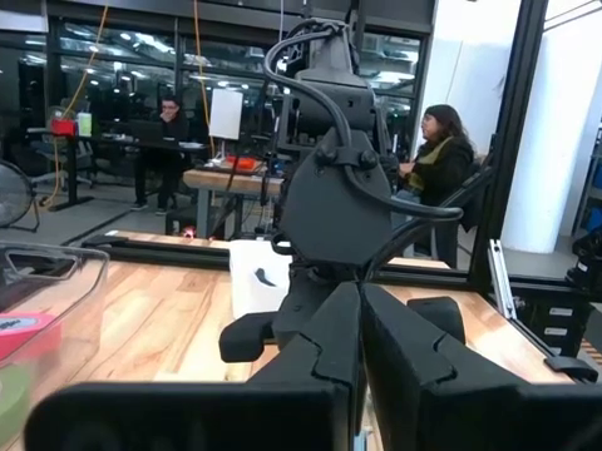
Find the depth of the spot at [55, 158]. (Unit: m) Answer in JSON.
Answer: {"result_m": 3.7}
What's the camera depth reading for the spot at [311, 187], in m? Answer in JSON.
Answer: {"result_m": 0.2}
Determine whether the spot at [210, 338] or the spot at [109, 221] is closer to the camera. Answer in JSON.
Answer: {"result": "spot at [210, 338]"}
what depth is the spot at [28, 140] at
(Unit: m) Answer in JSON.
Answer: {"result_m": 3.9}
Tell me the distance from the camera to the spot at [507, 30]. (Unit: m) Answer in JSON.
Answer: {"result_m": 3.9}
